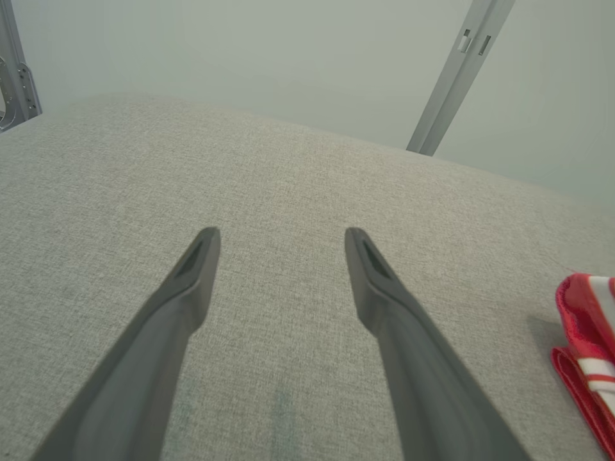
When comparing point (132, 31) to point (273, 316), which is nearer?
point (273, 316)

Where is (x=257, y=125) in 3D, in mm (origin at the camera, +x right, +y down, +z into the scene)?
(-62, -135, 384)

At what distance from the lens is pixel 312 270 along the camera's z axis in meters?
0.22

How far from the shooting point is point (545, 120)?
677mm

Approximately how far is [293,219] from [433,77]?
558 mm

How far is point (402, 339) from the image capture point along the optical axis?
0.07 m

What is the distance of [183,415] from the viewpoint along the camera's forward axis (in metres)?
0.14

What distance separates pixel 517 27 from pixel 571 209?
1.308ft

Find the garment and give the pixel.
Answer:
(599, 333)

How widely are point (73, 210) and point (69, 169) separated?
6.1 centimetres

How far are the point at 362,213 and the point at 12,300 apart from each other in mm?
252

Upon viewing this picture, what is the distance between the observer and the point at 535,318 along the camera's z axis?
0.23 m

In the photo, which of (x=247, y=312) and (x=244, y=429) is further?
(x=247, y=312)

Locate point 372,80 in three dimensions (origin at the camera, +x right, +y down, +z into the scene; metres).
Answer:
(0.137, -0.315, 0.648)

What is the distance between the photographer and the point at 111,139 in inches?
11.36

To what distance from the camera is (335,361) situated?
0.18m

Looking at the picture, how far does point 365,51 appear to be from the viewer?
61.5cm
